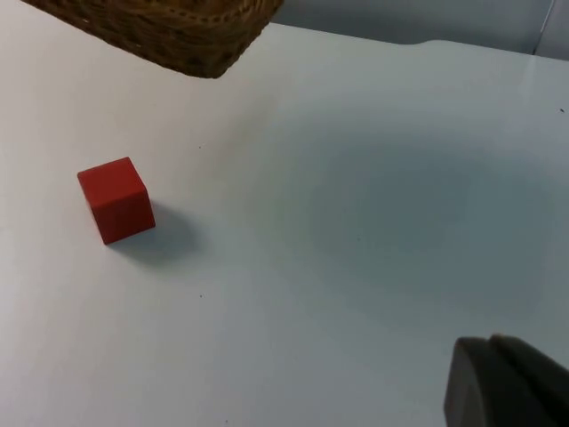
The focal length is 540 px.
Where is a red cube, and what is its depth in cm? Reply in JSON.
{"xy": [113, 187], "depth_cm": 47.2}
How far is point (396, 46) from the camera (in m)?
0.733
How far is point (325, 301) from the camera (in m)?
0.461
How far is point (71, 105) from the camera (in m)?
0.633
